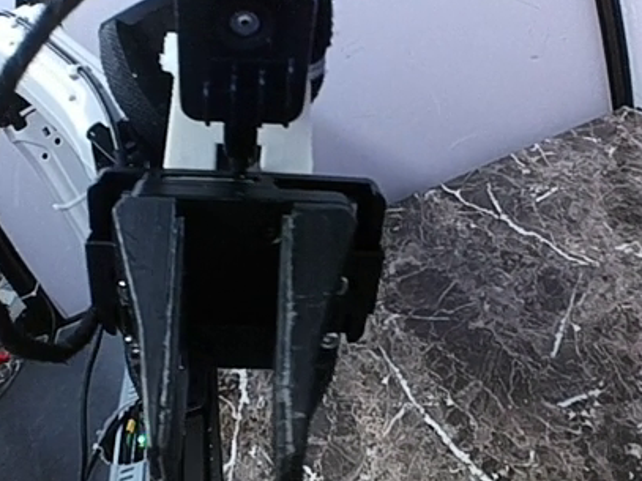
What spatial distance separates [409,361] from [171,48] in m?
0.418

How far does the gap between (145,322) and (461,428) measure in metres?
0.365

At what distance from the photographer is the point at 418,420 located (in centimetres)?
44.8

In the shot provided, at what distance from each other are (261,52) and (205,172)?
57 millimetres

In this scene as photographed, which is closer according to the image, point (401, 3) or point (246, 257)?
point (246, 257)

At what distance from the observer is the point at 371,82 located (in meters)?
0.731

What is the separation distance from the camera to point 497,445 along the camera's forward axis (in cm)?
39.8

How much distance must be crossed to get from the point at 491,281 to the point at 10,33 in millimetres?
512

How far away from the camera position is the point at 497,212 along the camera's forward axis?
25.94 inches

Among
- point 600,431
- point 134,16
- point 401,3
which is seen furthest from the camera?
point 401,3

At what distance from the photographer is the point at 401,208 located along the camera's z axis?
0.747 m

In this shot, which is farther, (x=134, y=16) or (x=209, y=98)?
(x=134, y=16)

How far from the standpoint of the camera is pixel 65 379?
67.5cm

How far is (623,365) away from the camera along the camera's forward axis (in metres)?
0.408

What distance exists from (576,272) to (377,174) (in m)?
0.357

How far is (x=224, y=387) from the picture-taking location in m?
0.567

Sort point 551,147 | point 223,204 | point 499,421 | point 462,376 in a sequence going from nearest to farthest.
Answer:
point 223,204 < point 499,421 < point 462,376 < point 551,147

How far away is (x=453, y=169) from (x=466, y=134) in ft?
0.190

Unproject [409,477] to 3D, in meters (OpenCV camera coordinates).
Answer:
(0.072, 0.190, 0.404)

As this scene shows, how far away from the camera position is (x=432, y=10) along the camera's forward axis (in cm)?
69.9

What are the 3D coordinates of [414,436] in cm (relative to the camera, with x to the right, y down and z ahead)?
(8.0, 16.7, 43.7)

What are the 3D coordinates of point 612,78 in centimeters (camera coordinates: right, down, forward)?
(48.8, -26.8, 78.5)

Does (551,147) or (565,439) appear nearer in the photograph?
(565,439)
